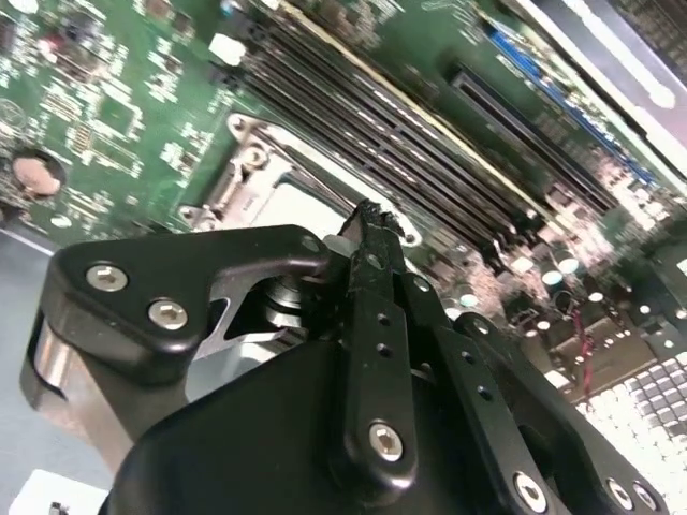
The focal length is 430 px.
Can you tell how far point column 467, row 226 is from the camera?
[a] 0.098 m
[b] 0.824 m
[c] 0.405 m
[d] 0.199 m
d
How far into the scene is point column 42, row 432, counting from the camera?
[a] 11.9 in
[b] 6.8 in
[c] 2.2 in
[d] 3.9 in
b
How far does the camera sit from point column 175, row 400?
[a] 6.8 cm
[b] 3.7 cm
a
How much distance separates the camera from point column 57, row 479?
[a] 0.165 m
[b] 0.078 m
a
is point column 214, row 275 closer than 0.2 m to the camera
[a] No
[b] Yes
b
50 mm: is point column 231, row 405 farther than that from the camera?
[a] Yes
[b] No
a
